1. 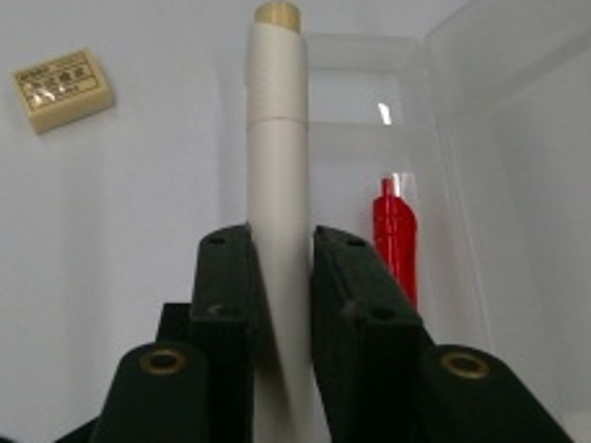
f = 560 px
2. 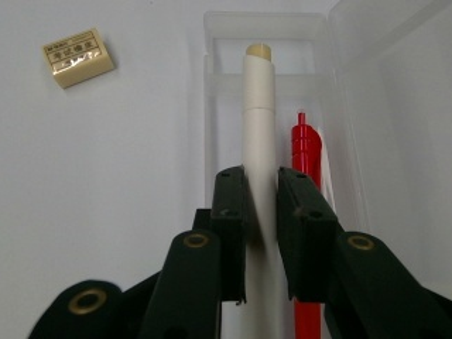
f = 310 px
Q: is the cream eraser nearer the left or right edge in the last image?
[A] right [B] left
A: B
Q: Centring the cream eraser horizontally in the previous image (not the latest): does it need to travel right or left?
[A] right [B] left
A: A
